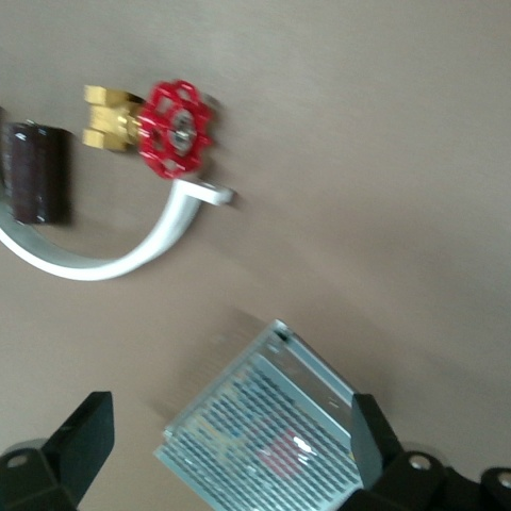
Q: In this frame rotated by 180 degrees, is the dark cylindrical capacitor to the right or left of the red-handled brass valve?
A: Right.
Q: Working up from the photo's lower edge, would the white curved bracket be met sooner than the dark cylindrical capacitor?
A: Yes.
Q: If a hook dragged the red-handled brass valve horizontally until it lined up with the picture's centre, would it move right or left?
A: Right.
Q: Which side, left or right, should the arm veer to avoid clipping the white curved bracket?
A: Right.
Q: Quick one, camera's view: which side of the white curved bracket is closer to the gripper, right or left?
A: Right.
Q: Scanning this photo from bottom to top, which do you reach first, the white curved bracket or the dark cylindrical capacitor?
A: The white curved bracket.
